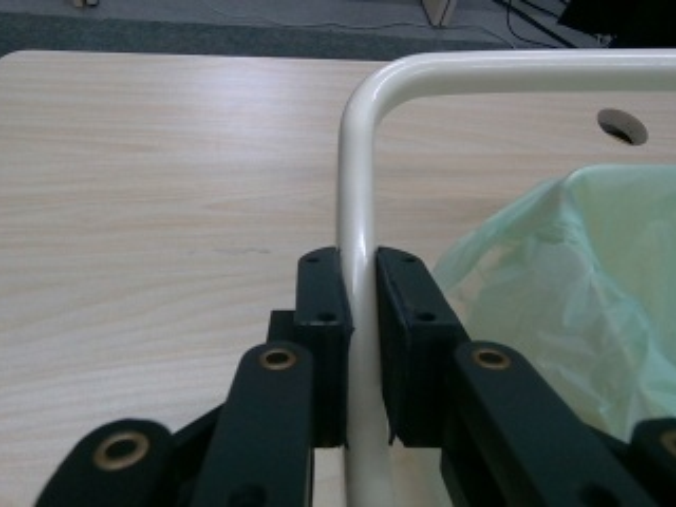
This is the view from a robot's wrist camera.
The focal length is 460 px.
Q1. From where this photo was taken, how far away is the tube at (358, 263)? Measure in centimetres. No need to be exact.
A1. about 10 centimetres

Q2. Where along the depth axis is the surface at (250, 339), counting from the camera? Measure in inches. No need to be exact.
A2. about 11 inches

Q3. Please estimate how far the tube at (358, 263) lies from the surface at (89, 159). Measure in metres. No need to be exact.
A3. about 0.29 metres

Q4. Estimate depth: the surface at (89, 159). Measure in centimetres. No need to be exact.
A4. about 32 centimetres

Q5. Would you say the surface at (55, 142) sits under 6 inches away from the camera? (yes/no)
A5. no

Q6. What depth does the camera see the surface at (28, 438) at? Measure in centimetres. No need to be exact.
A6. about 22 centimetres

